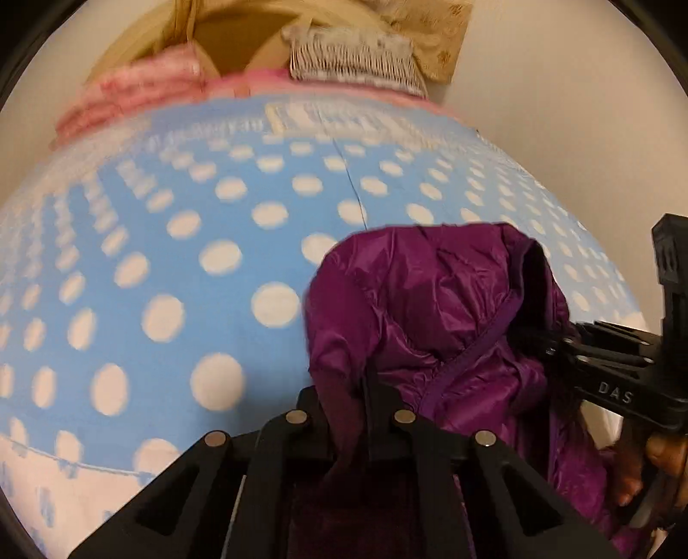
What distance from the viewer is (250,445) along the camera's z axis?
67mm

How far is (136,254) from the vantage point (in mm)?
160

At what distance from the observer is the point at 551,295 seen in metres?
0.131

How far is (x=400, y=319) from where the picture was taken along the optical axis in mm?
130

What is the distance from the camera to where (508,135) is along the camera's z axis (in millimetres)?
1183

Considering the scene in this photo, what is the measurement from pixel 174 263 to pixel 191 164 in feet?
0.557

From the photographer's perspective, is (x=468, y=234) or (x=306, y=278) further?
(x=306, y=278)

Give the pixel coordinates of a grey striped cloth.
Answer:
[353,60]

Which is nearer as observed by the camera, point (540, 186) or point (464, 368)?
point (464, 368)

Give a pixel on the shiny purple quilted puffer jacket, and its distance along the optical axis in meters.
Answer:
[430, 310], 0.123 meters

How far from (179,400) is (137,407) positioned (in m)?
0.029

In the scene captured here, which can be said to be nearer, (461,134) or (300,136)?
(300,136)

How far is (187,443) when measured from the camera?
9.9 centimetres

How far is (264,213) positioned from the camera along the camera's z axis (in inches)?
8.21

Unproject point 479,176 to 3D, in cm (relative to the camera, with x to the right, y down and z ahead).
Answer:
(21.8, -19.6, 36.5)

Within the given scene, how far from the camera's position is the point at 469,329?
121mm

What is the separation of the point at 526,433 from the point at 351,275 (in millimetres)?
148

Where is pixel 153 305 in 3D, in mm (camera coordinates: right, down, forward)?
(-127, 7, 139)

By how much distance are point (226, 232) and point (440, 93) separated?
1.510 meters
